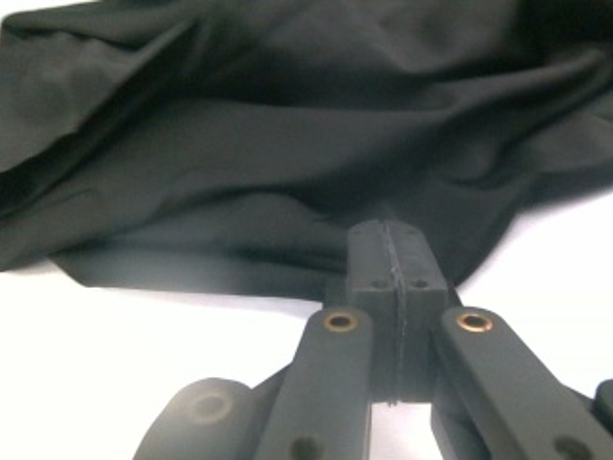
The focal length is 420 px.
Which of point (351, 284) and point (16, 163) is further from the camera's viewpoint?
point (16, 163)

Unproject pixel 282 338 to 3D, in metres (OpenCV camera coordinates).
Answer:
(-0.006, 0.028, 0.109)

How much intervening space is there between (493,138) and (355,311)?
9.7cm

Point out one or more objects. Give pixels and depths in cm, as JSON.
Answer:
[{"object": "cloth", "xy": [322, 123], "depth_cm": 14.9}]

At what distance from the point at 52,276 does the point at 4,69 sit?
0.130 metres

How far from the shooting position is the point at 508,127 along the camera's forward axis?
14.0 centimetres

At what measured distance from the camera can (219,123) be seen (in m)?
0.163

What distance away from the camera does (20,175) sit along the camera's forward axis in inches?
6.47

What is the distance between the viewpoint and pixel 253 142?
15.3 cm

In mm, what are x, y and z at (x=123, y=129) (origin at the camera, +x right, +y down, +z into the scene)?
(-72, -40, 171)

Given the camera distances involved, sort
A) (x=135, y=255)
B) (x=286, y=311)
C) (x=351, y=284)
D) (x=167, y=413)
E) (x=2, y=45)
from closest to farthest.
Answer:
1. (x=167, y=413)
2. (x=351, y=284)
3. (x=286, y=311)
4. (x=135, y=255)
5. (x=2, y=45)

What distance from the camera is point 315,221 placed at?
130mm

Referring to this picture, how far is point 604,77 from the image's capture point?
150 millimetres

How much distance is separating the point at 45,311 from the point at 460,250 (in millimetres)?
131

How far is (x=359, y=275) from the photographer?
0.080 meters

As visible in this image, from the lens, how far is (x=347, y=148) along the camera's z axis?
137mm

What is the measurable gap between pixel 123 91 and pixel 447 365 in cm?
15.6

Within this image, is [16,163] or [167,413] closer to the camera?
[167,413]
